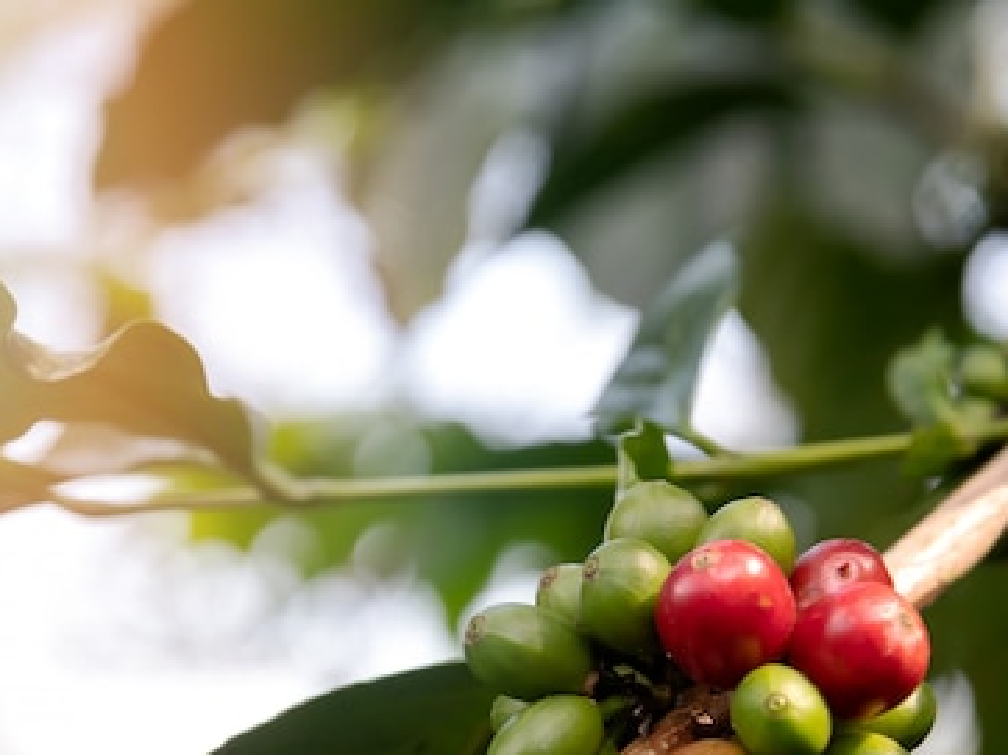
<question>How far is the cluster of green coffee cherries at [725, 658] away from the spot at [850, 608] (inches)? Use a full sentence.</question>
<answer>Going straight from the cluster of green coffee cherries at [725, 658] to the spot at [850, 608] covers 0.6 in.</answer>
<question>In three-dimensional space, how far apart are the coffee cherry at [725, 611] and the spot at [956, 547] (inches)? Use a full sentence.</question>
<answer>Between the coffee cherry at [725, 611] and the spot at [956, 547], the distance is 2.0 in.</answer>
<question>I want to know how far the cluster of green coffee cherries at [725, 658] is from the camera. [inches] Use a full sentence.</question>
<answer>The camera is separated from the cluster of green coffee cherries at [725, 658] by 12.3 in.</answer>
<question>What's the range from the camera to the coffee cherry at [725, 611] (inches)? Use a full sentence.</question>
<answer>The depth of the coffee cherry at [725, 611] is 12.2 in.</answer>
